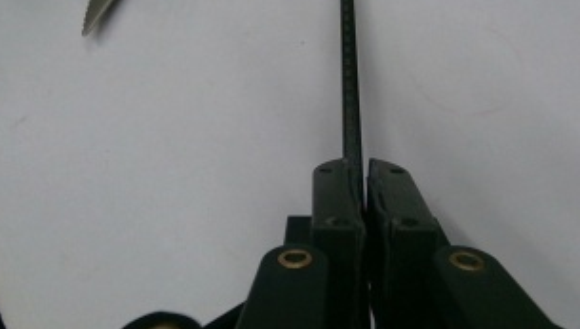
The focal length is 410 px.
> Work out whether the spot at (259, 48) or the spot at (202, 261) is the more distant one.
The spot at (259, 48) is further away.
> The spot at (4, 219) is how far from the camera?
About 143 mm from the camera.
> What's the camera's distance to the spot at (466, 10)?
It's roughly 152 mm from the lens.
> Check if the spot at (523, 189) is closer to camera than the spot at (187, 149).
Yes
